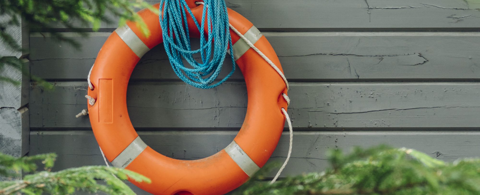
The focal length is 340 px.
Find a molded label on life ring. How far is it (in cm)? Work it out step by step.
Position in the image: (105, 100)
Edge pixels: (105, 78), (105, 122)
Size in the image = 122 − 78 = 44 px
Real size ≈ 16.5 cm
Distance = focal length × real size / size in the image = 340 × 16.5 / 44 = 127.5 cm
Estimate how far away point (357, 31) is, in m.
1.433
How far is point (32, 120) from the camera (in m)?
1.433
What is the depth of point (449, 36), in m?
1.418
